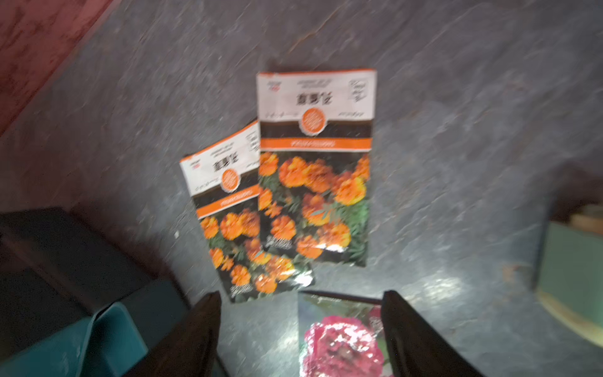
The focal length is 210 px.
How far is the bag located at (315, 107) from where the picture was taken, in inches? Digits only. 8.1
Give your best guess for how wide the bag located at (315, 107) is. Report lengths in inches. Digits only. 4.3
